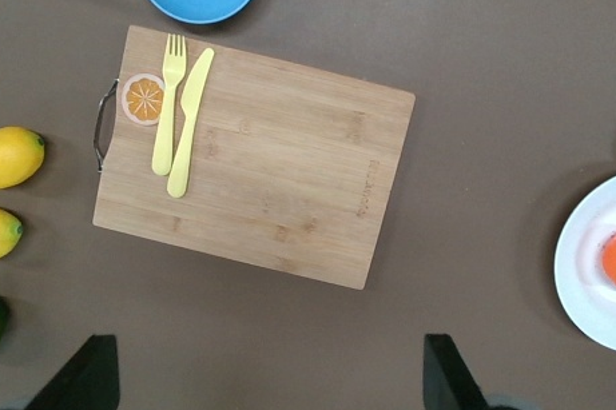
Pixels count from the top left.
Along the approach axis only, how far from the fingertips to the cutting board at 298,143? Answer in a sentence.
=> I'd say 42.3 centimetres.
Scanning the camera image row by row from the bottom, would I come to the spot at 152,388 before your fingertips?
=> Yes.
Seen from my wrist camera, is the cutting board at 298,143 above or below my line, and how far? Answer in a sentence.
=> Moving 3.3 centimetres up aligns it.
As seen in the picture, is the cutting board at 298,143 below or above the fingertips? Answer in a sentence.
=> In the picture, the cutting board at 298,143 is above the fingertips.
